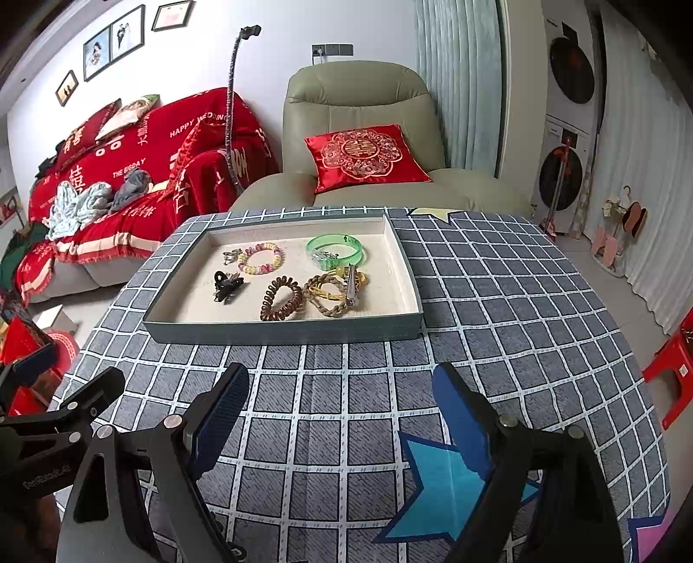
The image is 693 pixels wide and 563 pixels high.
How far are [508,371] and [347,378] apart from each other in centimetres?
15.2

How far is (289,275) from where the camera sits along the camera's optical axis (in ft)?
1.063

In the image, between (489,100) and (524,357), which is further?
(489,100)

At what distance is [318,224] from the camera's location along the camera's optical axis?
388 millimetres

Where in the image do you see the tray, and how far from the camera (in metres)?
[282, 334], 0.235 metres

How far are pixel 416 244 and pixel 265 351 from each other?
0.856 ft

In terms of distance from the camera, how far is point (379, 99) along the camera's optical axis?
1013mm

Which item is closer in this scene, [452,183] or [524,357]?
[524,357]

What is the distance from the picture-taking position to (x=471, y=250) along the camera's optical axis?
361 mm

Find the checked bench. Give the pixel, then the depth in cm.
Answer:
(498, 303), 27.3 cm

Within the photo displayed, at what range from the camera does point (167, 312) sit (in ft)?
0.910

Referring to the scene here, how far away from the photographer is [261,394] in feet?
0.685

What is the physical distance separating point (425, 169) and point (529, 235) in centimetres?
85.2

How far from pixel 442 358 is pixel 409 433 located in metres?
0.079

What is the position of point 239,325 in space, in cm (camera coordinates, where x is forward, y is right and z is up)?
(22.7, -9.0, -2.7)

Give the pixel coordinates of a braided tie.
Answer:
(331,295)

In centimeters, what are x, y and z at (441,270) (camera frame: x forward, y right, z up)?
(32.7, 13.2, 3.2)

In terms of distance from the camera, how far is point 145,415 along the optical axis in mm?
184

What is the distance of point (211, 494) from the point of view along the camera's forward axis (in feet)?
0.456

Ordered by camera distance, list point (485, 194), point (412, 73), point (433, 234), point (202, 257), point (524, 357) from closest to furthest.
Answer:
point (524, 357), point (202, 257), point (433, 234), point (485, 194), point (412, 73)
